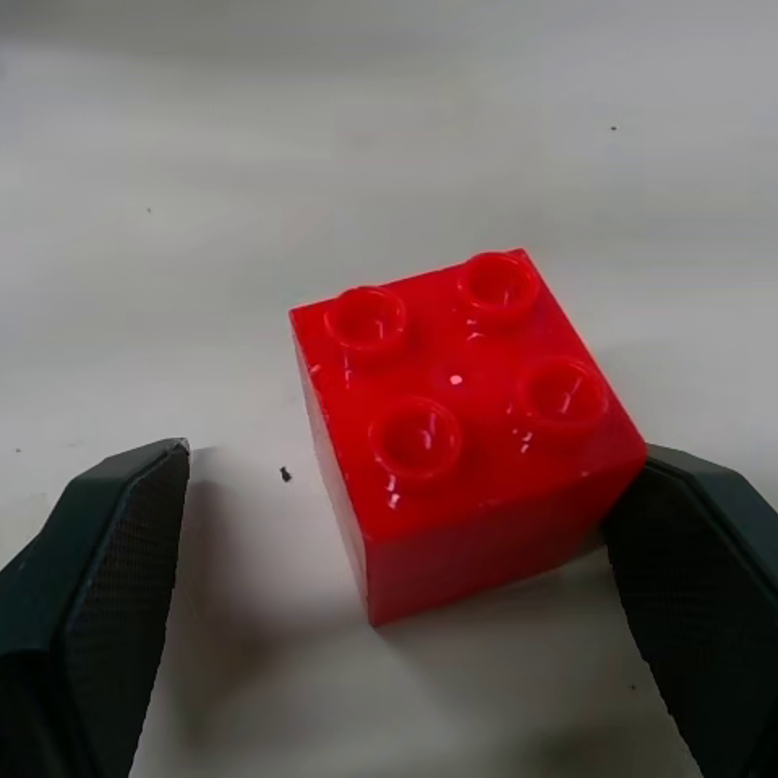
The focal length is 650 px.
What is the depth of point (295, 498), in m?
0.100
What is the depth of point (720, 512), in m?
0.071
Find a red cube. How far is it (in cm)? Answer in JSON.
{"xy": [464, 422], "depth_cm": 7.3}
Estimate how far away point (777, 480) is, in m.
0.094
